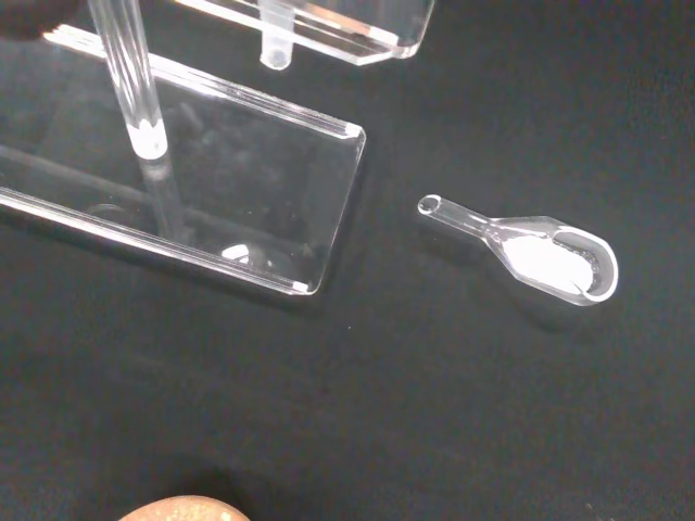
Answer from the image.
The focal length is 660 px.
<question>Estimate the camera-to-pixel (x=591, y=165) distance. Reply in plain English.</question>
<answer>Somewhere near 37.1 cm.</answer>
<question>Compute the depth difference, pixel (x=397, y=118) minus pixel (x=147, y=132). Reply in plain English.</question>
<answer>Approximately 5.5 cm.</answer>
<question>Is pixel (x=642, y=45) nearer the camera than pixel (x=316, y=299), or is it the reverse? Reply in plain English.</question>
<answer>Pixel (x=316, y=299).</answer>
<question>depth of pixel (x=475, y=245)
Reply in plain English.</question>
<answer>34.5 cm or so.</answer>
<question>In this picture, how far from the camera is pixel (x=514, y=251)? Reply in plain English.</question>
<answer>34.1 cm or so.</answer>
